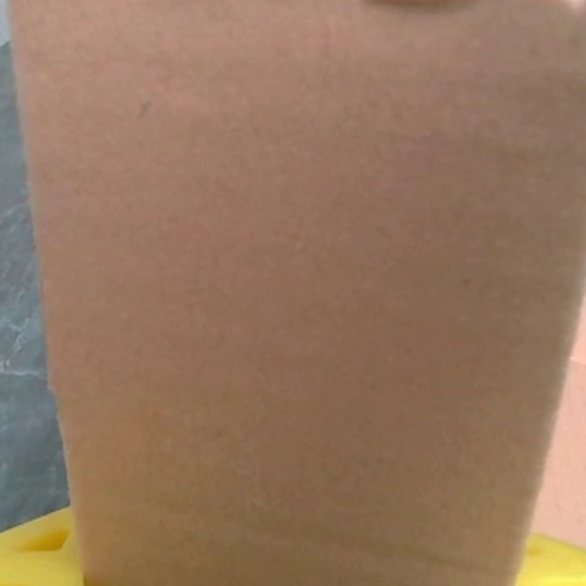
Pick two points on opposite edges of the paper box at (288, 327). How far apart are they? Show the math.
Actual span ≈ 3.8 cm
Edge pixels: (47, 341), (577, 312)
Span in pixels = √((577 − 47)² + (341 − 312)²) = 531 px
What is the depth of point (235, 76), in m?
0.05
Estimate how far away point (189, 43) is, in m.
0.04
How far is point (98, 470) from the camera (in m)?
0.06
